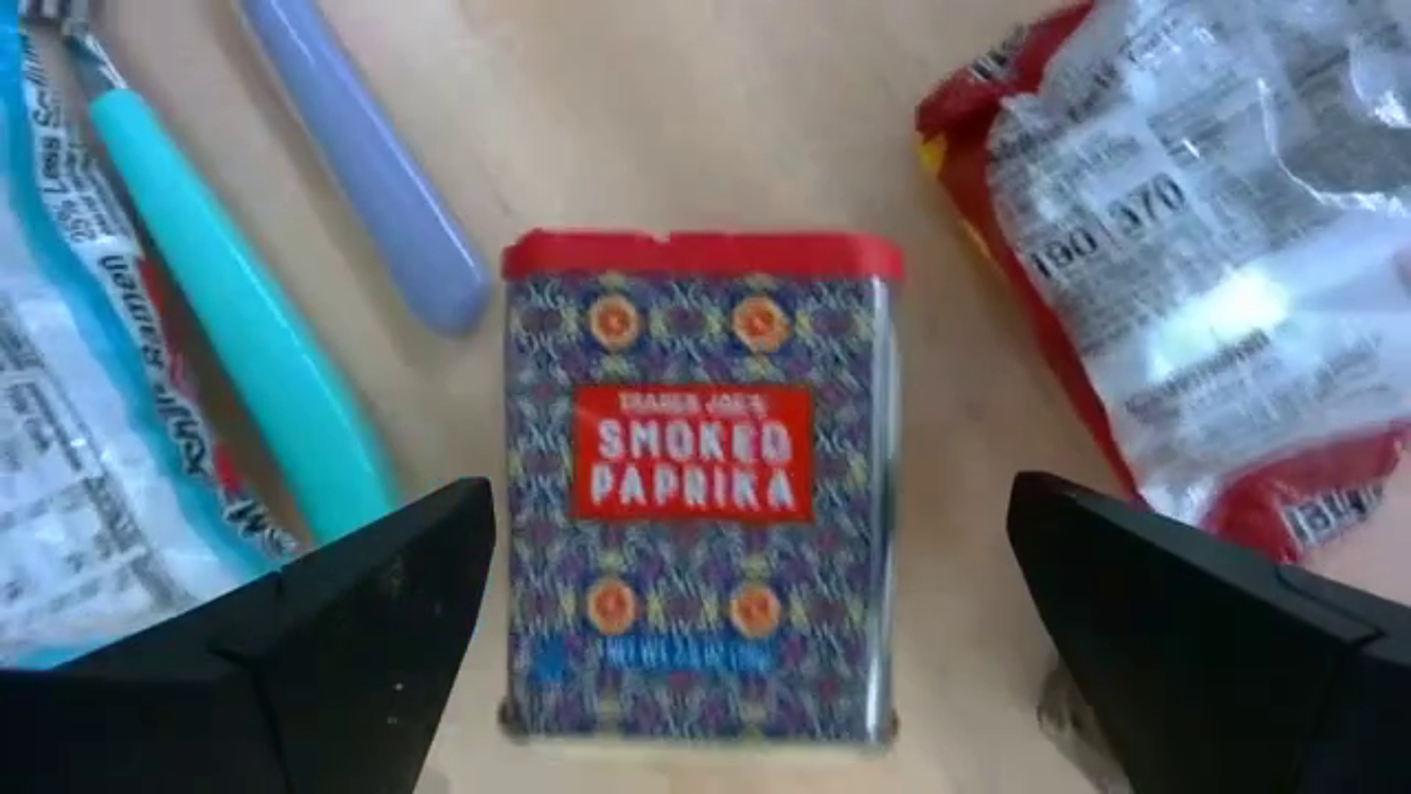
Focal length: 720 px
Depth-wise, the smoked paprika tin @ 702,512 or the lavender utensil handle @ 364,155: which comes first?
Of the lavender utensil handle @ 364,155 and the smoked paprika tin @ 702,512, the one nearer the lens is the smoked paprika tin.
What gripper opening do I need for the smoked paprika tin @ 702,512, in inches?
The smoked paprika tin @ 702,512 is approximately 2.4 inches in width.
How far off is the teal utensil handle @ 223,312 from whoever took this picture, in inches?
The camera sees the teal utensil handle @ 223,312 at a depth of 5.8 inches.
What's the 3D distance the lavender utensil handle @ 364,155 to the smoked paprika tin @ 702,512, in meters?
The distance separating the lavender utensil handle @ 364,155 and the smoked paprika tin @ 702,512 is roughly 0.109 meters.
